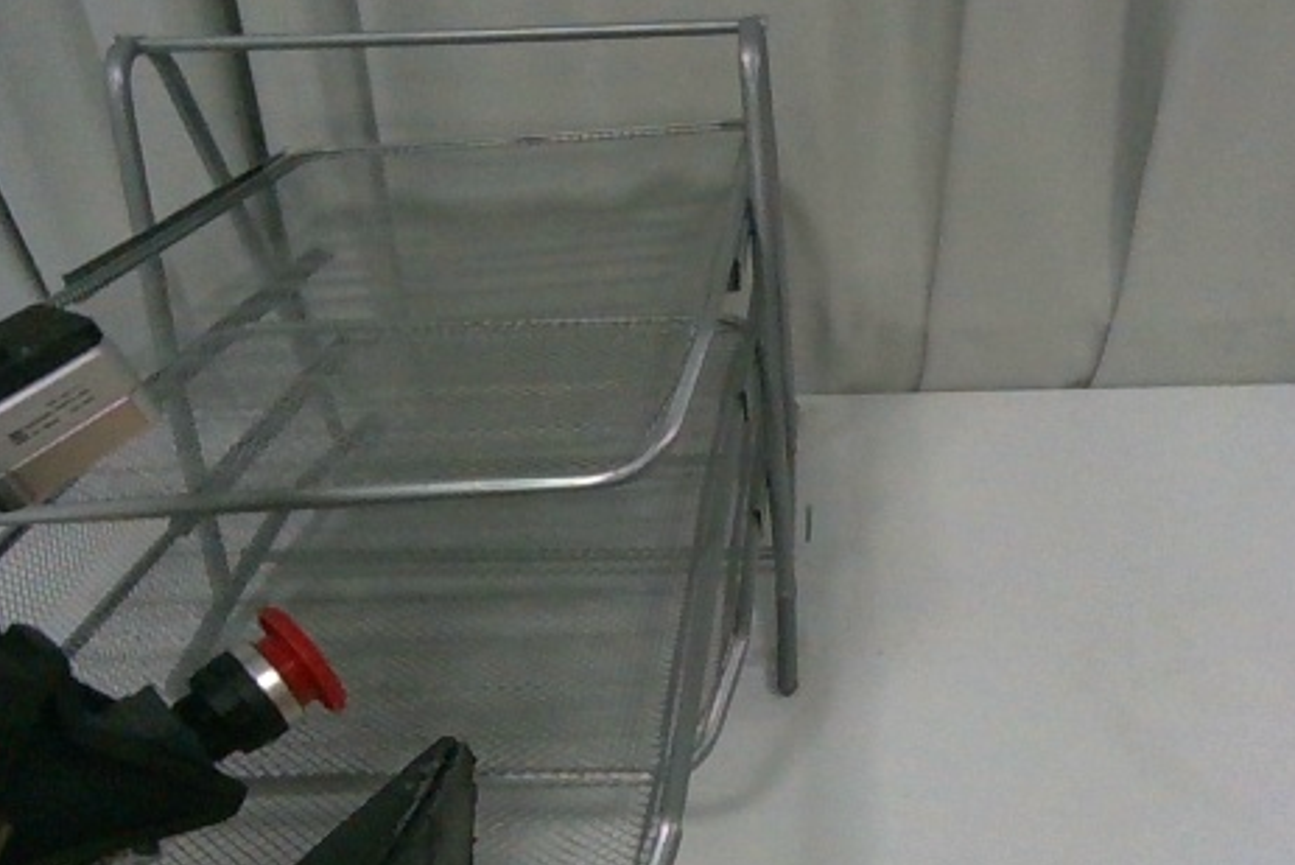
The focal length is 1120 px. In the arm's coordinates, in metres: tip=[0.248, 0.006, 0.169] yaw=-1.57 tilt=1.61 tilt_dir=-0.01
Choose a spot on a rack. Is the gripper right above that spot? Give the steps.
Rack: pixel (770, 368)
Spot straight below the gripper: below the image
Gap right in the image: about -0.021 m
Gap up in the image: about 0.361 m
Image right, in the arm's axes = (cos(yaw), sin(yaw)) = (cos(-1.57), sin(-1.57)) = (0.001, -1.000)
Image up, in the arm's axes = (-sin(yaw), cos(yaw)) = (1.000, 0.001)
Move = gap right * image right + gap up * image up = -0.021 * (0.001, -1.000) + 0.361 * (1.000, 0.001) = (0.361, 0.021) m
New position = tip + move = (0.248, 0.006) + (0.361, 0.021) = (0.609, 0.027) m
Distance to move = sqrt(0.361^2 + 0.021^2) = 0.362 m
Lined up (within 0.02 m)? 0.362 >= 0.02, so no
